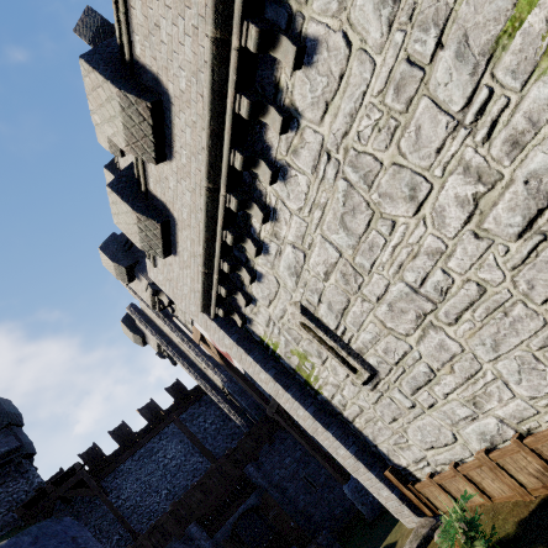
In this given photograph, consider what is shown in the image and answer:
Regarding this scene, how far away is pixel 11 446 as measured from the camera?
20.2 meters

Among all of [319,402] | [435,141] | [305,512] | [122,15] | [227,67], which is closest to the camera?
[435,141]

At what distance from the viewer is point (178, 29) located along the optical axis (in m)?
6.69

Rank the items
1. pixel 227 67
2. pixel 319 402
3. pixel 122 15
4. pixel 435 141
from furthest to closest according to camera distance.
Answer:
pixel 319 402 > pixel 122 15 > pixel 227 67 > pixel 435 141

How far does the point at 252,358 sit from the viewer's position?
1108 cm

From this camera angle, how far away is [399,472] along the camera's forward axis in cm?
929

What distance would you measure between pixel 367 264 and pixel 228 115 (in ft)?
11.1

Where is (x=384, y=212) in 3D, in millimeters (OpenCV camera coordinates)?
(1717, -918, 6110)

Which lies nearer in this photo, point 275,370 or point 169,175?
point 169,175

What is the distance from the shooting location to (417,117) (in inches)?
200

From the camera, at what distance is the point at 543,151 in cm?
423

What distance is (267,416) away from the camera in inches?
710

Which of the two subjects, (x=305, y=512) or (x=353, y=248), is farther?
(x=305, y=512)

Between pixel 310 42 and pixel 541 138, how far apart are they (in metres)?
3.25

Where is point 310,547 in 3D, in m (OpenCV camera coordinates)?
(1.37, 10.40, 13.90)

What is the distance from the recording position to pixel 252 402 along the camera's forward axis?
19170mm

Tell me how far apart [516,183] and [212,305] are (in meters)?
8.26

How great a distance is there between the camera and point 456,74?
4.55 metres

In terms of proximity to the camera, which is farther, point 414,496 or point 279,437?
point 279,437

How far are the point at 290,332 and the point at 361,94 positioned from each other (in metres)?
5.87

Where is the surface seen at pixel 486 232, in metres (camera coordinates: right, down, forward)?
(2.81, -0.53, 5.08)

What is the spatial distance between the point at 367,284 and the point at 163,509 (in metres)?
20.3

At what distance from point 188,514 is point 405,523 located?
9.26 meters
